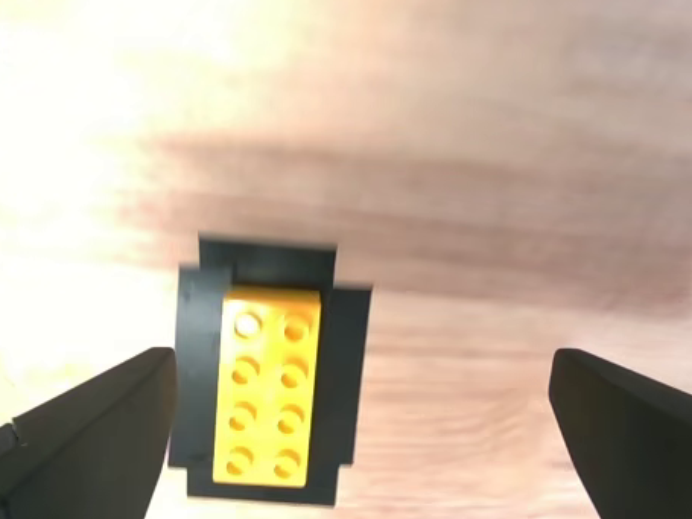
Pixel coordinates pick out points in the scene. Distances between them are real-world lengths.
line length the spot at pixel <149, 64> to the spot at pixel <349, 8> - 71 mm
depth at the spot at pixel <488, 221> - 223 mm
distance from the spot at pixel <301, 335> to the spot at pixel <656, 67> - 158 mm
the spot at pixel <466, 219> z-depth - 222 mm
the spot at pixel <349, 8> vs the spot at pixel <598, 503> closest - the spot at pixel <598, 503>
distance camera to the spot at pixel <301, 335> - 205 mm
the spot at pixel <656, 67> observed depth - 219 mm
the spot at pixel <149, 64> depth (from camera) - 205 mm
